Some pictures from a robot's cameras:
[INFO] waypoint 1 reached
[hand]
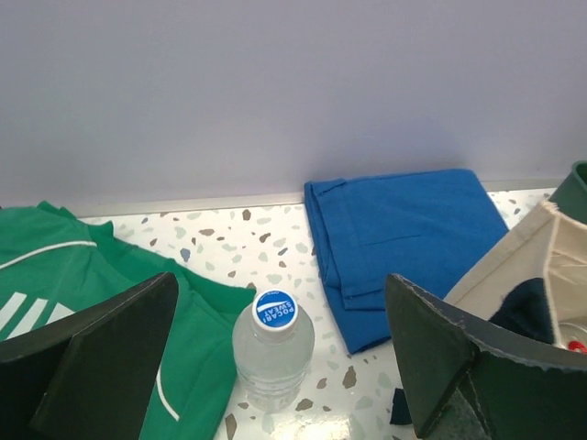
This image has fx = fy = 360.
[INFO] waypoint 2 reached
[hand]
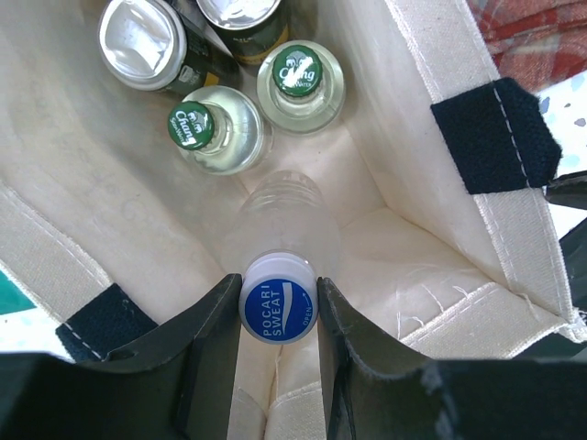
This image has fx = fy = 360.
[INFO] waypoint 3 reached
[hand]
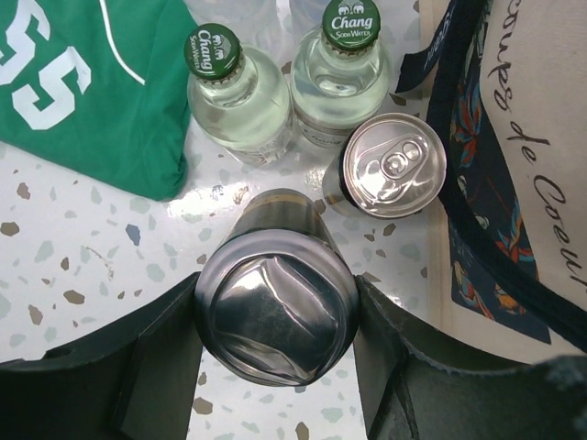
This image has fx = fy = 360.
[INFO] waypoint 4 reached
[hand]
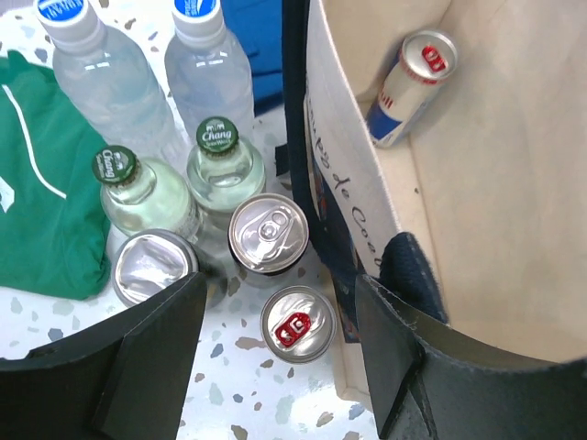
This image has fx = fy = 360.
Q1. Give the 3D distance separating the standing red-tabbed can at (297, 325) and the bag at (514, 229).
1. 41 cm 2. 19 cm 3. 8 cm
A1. 2. 19 cm

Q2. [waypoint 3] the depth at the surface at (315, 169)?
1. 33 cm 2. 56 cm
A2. 1. 33 cm

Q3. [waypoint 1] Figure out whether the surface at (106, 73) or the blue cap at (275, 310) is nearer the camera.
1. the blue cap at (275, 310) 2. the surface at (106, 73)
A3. 1. the blue cap at (275, 310)

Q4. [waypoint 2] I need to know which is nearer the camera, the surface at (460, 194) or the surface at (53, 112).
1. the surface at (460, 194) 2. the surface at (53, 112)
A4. 1. the surface at (460, 194)

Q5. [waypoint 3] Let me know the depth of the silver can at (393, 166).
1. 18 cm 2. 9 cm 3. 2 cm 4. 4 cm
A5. 1. 18 cm

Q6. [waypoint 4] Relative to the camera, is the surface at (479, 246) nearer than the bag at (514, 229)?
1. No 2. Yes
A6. 1. No

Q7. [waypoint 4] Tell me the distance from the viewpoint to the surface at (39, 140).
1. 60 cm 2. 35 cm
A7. 2. 35 cm

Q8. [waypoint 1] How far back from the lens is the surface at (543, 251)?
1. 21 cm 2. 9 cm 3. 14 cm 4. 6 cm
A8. 1. 21 cm

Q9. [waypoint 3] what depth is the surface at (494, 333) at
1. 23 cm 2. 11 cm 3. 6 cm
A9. 1. 23 cm

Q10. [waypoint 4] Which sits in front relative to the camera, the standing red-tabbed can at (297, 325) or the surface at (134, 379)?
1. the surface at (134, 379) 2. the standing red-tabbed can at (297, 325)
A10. 1. the surface at (134, 379)

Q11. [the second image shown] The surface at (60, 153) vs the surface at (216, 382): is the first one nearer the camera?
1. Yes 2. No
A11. 2. No

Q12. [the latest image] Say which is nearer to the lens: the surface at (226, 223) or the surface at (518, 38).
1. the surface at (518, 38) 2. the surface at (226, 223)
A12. 1. the surface at (518, 38)

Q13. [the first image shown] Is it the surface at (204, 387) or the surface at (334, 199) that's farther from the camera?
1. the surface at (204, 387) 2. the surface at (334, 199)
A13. 2. the surface at (334, 199)

